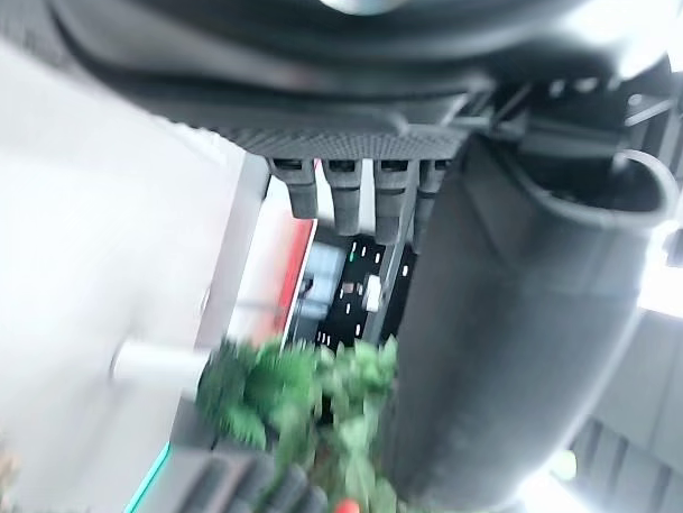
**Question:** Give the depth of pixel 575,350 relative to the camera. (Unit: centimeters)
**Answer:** ~5.5 centimeters

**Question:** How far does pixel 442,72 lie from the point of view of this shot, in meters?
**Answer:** ~0.047 meters

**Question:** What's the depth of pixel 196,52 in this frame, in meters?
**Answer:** ~0.048 meters

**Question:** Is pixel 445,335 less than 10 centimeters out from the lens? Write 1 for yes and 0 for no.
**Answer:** 1

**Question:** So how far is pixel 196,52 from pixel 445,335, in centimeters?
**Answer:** ~6.1 centimeters

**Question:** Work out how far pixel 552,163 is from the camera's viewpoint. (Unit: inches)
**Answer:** ~2.0 inches

